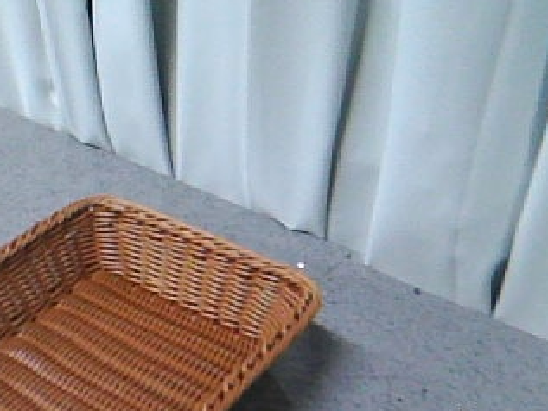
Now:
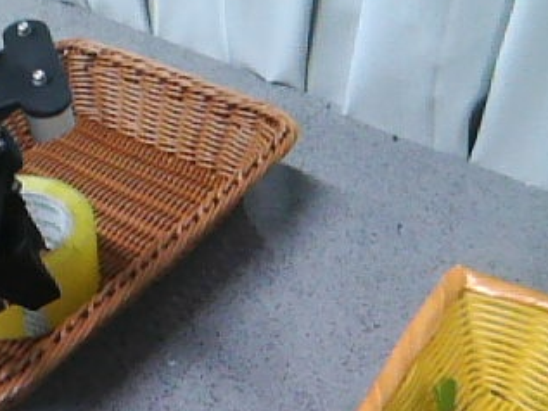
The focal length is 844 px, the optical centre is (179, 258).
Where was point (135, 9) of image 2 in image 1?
[158, 154]
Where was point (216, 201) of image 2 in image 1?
[241, 376]
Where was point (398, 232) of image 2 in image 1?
[423, 397]
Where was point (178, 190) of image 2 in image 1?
[202, 352]
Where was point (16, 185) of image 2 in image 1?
moved
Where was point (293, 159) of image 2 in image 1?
[315, 315]
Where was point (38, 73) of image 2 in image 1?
moved
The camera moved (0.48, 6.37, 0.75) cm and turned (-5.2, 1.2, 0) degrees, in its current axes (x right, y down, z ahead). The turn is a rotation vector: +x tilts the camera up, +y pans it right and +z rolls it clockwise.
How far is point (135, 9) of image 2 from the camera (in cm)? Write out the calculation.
Match in image 1: (158, 154)
Lens distortion: small
Without the rotation = (158, 154) rotated by (5.2, -1.2, 0) degrees = (140, 75)
Shift in y = 75 - 9 = 66 px
Pixels from centre = 75 - 258 = -183 px
Depth = (focal length * move down - pixels from centre * move ahead) / shift = (844 * 6.37 - (-183) * 0.75) / 66 = (5376.28 - (-137.25)) / 66 = 5513.53 / 66 = 83.5 cm
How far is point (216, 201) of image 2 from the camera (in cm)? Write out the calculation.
Match in image 1: (241, 376)
Lens distortion: small
Without the rotation = (241, 376) rotated by (5.2, -1.2, 0) degrees = (223, 299)
Shift in y = 299 - 201 = 98 px
Pixels from centre = 299 - 258 = 41 px
Depth = (focal length * move down - pixels from centre * move ahead) / shift = (844 * 6.37 - 41 * 0.75) / 98 = (5376.28 - 30.75) / 98 = 5345.53 / 98 = 54.5 cm
